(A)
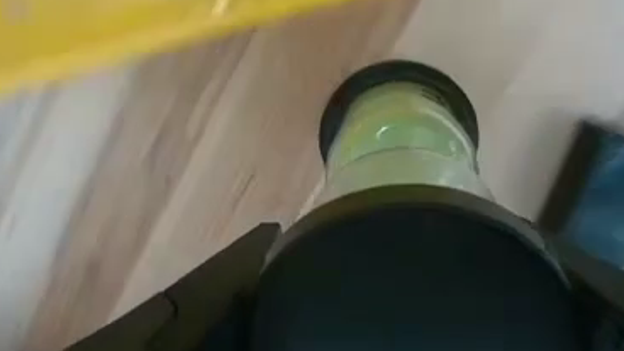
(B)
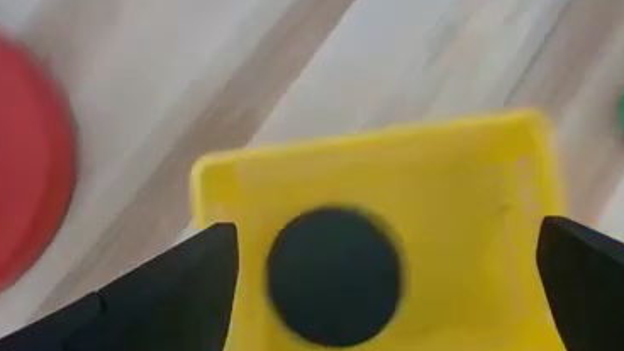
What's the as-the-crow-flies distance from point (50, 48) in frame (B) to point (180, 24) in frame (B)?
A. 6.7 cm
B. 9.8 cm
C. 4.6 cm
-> A. 6.7 cm
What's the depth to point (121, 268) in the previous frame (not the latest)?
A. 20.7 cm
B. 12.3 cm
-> A. 20.7 cm
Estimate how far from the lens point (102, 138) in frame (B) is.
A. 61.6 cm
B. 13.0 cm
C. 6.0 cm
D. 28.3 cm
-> D. 28.3 cm
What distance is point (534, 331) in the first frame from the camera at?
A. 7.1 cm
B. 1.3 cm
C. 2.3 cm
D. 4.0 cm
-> A. 7.1 cm
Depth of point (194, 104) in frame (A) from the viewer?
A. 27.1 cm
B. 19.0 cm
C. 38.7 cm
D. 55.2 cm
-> B. 19.0 cm
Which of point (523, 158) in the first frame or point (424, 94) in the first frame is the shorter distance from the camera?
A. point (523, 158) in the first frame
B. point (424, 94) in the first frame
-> B. point (424, 94) in the first frame
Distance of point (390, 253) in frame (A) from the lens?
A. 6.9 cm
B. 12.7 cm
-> A. 6.9 cm
